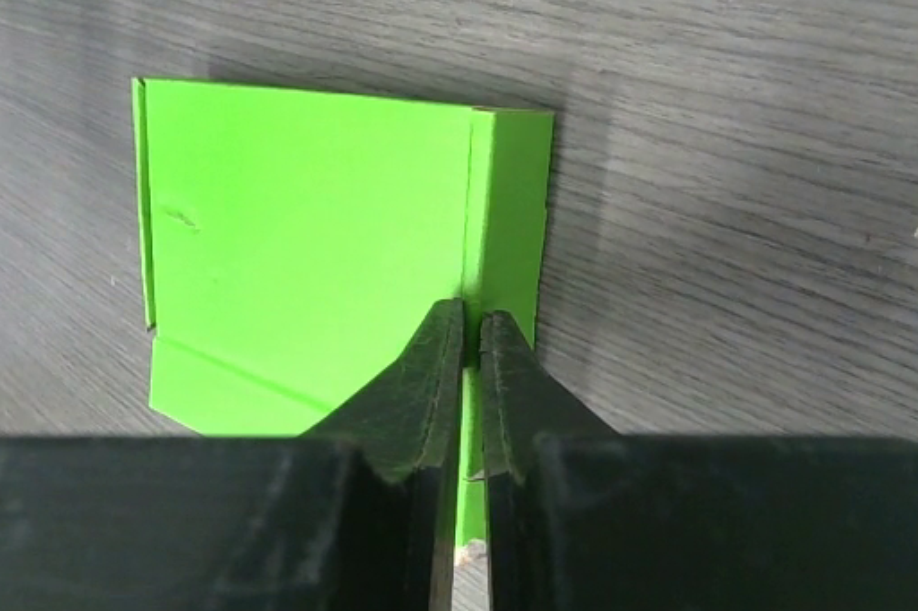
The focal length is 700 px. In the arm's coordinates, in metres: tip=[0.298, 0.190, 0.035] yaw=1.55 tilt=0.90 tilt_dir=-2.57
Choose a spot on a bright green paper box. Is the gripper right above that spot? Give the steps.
Bright green paper box: pixel (309, 219)
Spot straight below the gripper: (523, 300)
Error right in the picture: about -0.046 m
Error up in the picture: about 0.017 m
Picture right, in the arm's axes = (cos(yaw), sin(yaw)) = (cos(1.55), sin(1.55)) = (0.021, 1.000)
Picture up, in the arm's axes = (-sin(yaw), cos(yaw)) = (-1.000, 0.021)
Move = error right * picture right + error up * picture up = -0.046 * (0.021, 1.000) + 0.017 * (-1.000, 0.021) = (-0.018, -0.046) m
New position = tip + move = (0.298, 0.190) + (-0.018, -0.046) = (0.280, 0.144) m
Distance to move = sqrt((-0.018)^2 + (-0.046)^2) = 0.049 m
Lined up (within 0.02 m)? 0.049 >= 0.02, so no
